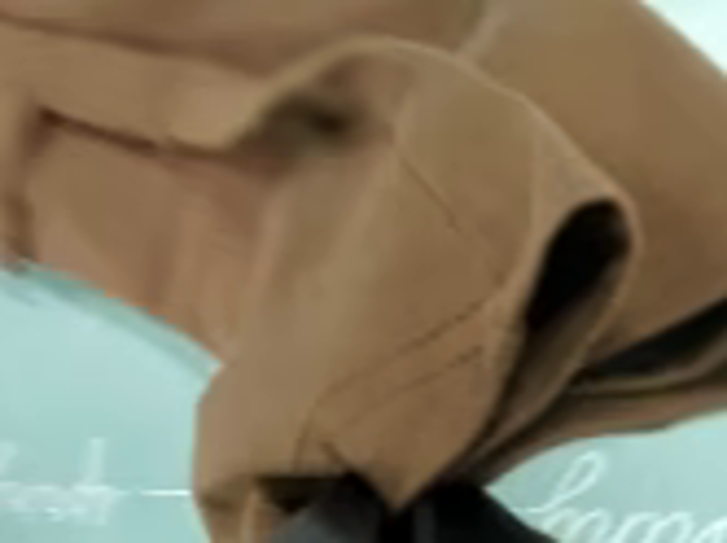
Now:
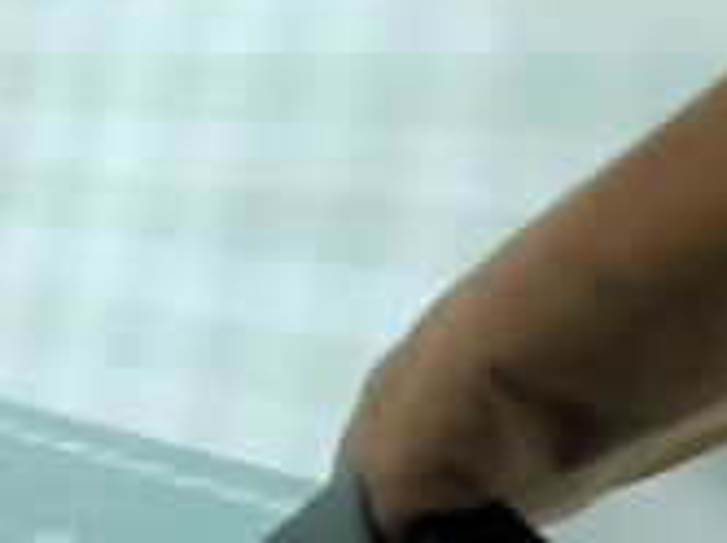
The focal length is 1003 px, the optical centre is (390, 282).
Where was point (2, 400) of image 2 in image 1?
out of view
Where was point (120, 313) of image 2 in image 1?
out of view
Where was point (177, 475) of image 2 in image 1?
out of view
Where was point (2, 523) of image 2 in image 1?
out of view
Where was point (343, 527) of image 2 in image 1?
on the gripper
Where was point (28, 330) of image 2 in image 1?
out of view
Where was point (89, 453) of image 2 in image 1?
out of view
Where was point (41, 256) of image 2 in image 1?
out of view
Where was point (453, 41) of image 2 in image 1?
out of view
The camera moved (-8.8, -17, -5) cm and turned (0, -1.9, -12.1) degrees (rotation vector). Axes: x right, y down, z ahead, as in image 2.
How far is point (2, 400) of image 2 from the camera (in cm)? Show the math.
In image 1: out of view, so can't triangulate
Depth by eye ≈ 71.2 cm
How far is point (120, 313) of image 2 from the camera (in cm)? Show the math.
In image 1: out of view, so can't triangulate
Depth by eye ≈ 65.9 cm
